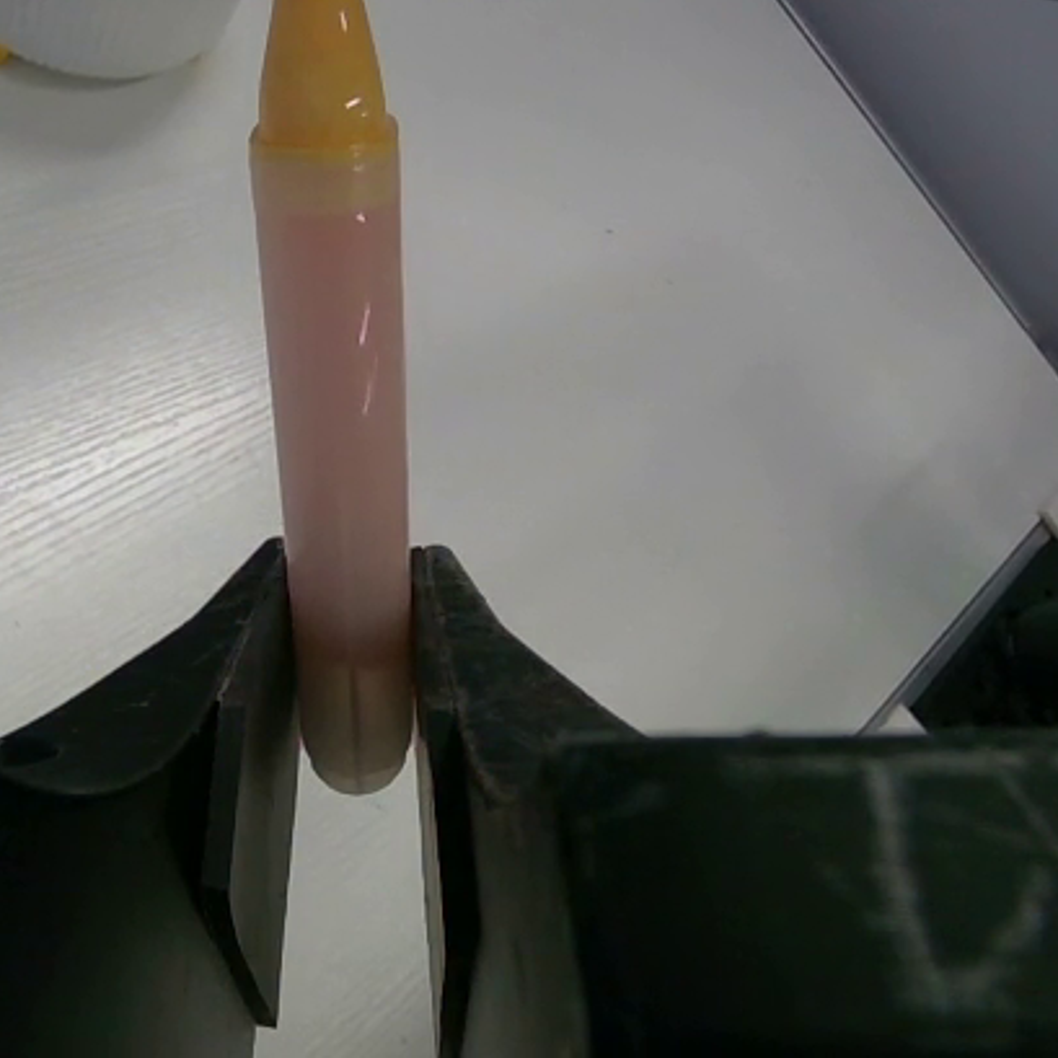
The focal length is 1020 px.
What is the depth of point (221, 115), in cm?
46.9
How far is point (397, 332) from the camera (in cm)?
10.3
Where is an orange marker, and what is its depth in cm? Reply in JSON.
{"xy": [324, 138], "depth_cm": 9.2}
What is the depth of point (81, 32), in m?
0.399
